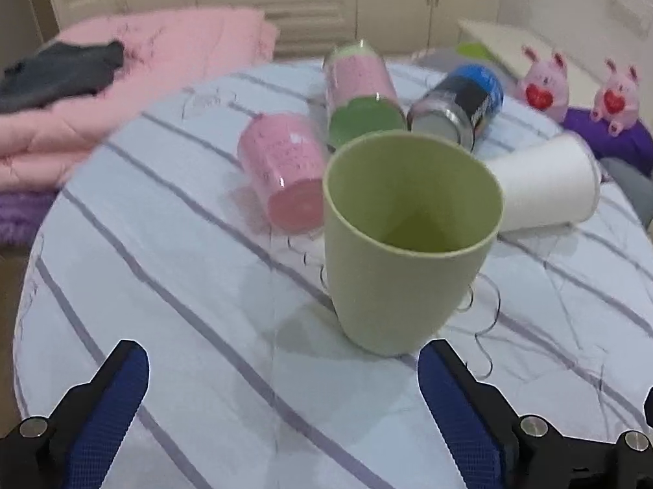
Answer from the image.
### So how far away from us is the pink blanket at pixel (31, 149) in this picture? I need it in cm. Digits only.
82.5

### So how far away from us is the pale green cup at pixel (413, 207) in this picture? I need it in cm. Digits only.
20.7

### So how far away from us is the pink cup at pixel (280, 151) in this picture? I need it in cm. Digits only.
26.2

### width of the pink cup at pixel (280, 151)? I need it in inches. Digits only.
2.1

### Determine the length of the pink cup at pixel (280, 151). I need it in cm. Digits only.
8.9

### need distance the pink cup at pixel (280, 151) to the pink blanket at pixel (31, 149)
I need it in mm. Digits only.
844

